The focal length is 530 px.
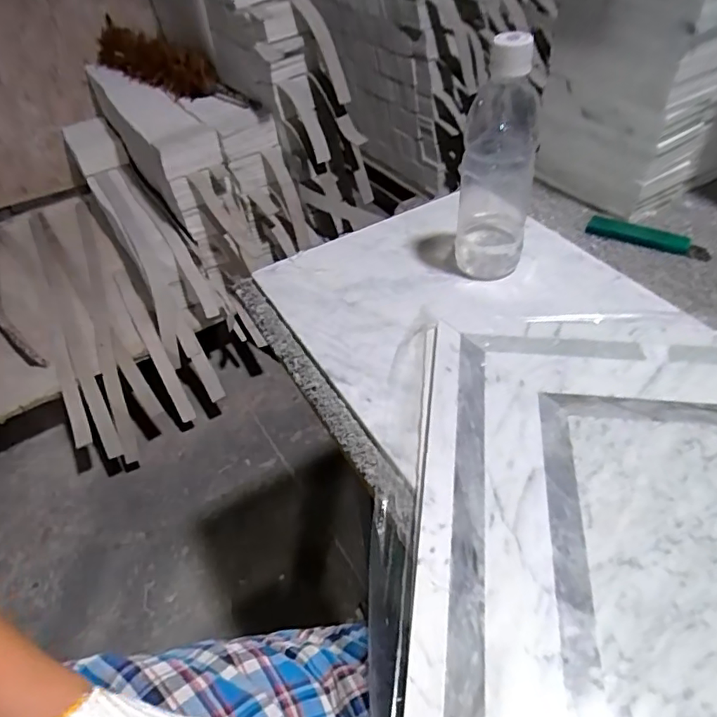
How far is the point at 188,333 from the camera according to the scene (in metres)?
1.498

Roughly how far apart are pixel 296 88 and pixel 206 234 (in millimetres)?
474

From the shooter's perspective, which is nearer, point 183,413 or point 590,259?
point 590,259

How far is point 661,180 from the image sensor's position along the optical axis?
0.594m

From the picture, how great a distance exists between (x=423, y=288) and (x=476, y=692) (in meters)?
0.353

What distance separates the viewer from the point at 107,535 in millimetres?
1263

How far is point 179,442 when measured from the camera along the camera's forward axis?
57.89 inches

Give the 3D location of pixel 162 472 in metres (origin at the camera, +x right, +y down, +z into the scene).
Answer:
(-0.506, 0.294, 1.377)

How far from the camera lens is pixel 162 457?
4.790 ft

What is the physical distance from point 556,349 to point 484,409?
0.095 meters

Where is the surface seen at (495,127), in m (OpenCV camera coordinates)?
(0.119, -0.200, 0.464)

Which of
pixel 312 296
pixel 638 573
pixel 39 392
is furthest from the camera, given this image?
pixel 39 392

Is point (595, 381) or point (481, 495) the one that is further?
point (595, 381)

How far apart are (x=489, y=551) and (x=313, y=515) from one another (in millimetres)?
969

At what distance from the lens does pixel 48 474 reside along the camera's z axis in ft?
4.732

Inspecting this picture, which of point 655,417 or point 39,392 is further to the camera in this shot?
point 39,392

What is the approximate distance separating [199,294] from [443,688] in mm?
1376

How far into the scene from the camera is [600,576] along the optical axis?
0.317 meters

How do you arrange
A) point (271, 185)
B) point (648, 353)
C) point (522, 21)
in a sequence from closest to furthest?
point (648, 353), point (271, 185), point (522, 21)

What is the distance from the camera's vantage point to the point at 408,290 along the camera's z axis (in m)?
0.532

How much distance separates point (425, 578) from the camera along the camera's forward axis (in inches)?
12.72

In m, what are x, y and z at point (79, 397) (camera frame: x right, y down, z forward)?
(-0.708, 0.099, 1.354)

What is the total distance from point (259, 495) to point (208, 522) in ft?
0.425
